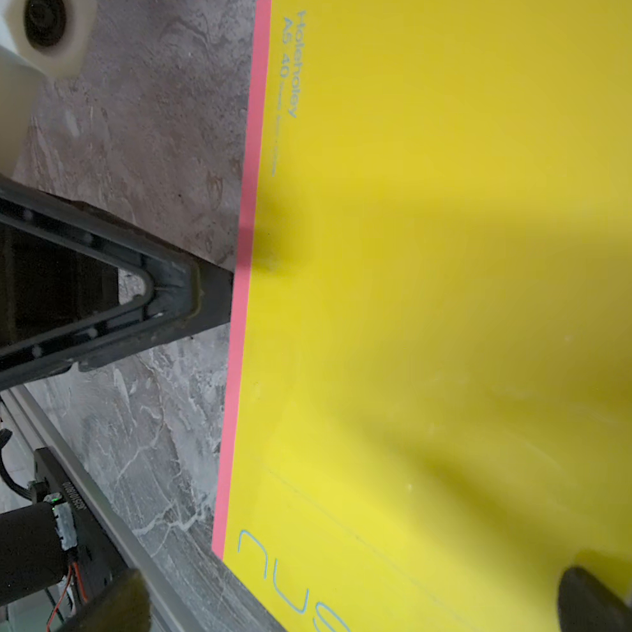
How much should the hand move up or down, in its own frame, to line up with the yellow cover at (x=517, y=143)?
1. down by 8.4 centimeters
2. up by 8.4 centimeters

2. up by 8.4 centimeters

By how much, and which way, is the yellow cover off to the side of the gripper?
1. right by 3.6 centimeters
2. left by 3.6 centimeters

1. right by 3.6 centimeters

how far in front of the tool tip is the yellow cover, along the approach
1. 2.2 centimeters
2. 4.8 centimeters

2. 4.8 centimeters

